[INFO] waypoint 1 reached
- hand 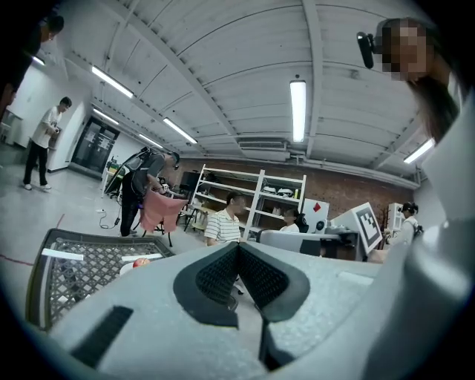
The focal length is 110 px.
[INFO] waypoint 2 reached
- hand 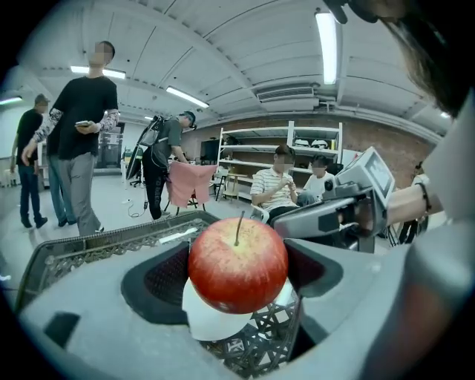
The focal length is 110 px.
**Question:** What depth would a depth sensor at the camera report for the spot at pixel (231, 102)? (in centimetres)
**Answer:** 309

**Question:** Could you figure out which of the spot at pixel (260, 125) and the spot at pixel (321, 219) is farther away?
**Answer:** spot at pixel (260, 125)

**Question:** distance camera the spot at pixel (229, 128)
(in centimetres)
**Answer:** 385

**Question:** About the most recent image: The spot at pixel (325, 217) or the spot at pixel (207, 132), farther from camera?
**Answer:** spot at pixel (207, 132)

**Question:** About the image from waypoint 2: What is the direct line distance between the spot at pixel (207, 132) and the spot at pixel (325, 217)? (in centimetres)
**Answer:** 526

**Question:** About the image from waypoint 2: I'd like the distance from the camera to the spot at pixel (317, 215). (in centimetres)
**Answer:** 11

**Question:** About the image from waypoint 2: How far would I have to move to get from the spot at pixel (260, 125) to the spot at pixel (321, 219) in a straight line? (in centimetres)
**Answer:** 368

